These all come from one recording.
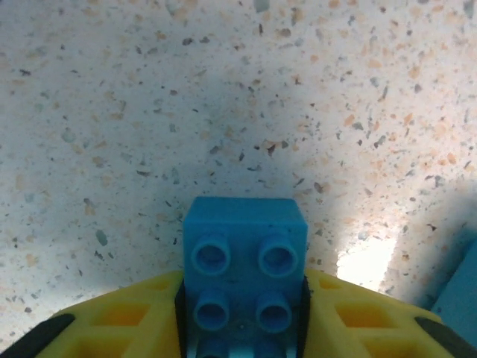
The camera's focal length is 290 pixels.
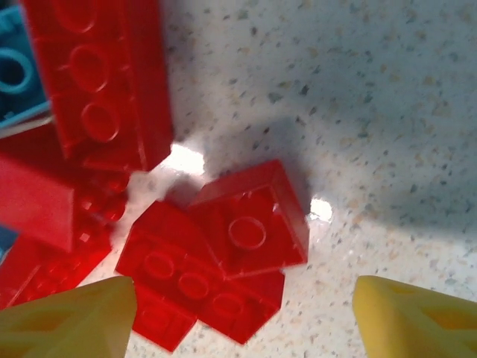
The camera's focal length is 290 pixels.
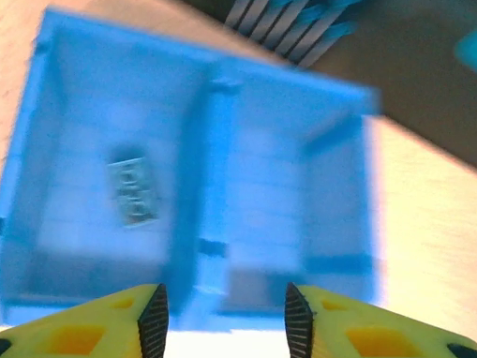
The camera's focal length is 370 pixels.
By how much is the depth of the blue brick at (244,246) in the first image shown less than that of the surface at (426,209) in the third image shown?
17 inches
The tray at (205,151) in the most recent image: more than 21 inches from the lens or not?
nope
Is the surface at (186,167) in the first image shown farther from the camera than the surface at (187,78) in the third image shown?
nope
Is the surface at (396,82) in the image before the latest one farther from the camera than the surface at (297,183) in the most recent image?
nope
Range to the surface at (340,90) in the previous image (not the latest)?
approximately 4 inches
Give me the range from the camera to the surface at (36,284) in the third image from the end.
approximately 4 inches
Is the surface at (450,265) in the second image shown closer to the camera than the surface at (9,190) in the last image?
yep
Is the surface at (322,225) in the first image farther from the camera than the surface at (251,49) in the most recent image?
nope
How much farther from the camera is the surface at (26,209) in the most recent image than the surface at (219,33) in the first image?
8 inches
